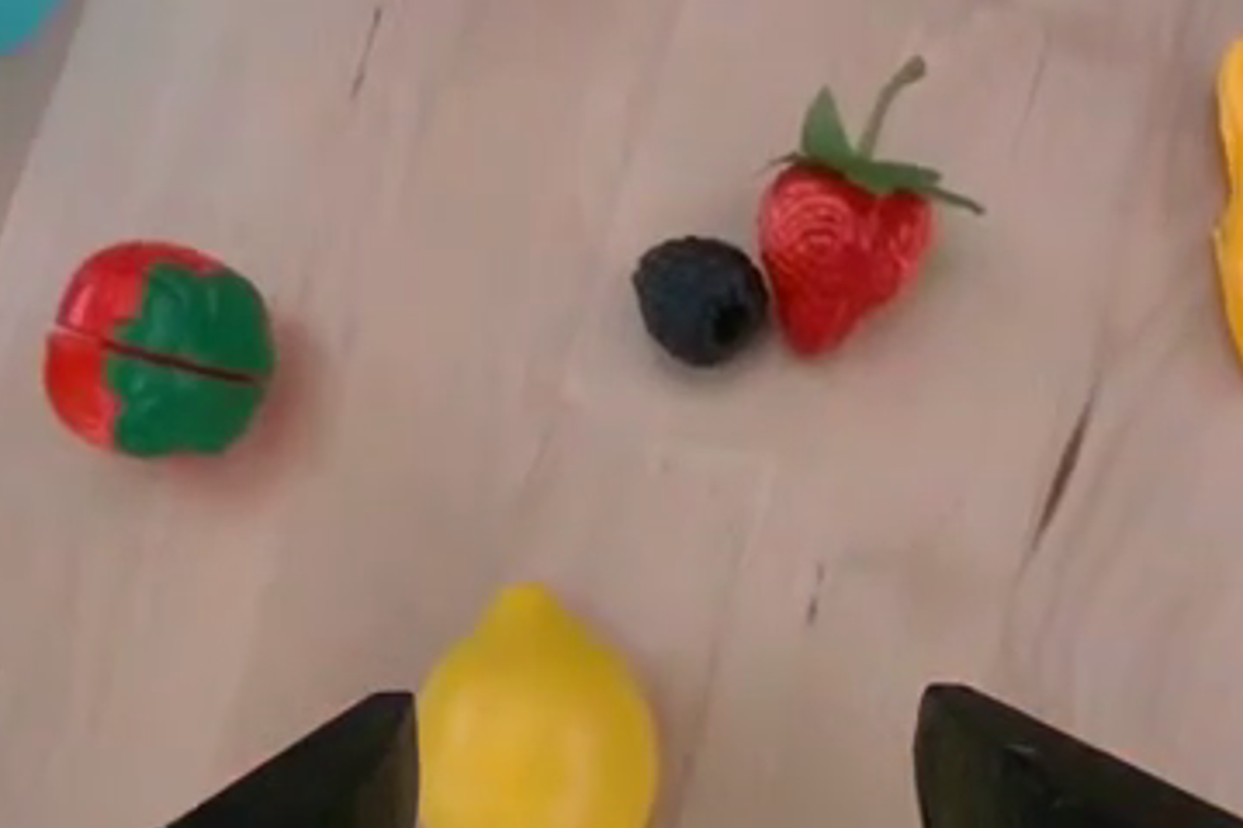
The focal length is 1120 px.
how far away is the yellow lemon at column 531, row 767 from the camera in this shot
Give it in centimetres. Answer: 18.2 cm
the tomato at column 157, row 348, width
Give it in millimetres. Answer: 41 mm
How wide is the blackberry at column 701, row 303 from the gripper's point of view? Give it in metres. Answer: 0.023 m
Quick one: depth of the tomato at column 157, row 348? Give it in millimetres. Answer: 205 mm
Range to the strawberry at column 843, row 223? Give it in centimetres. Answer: 20.0 cm
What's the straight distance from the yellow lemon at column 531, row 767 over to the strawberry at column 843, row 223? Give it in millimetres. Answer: 110 mm
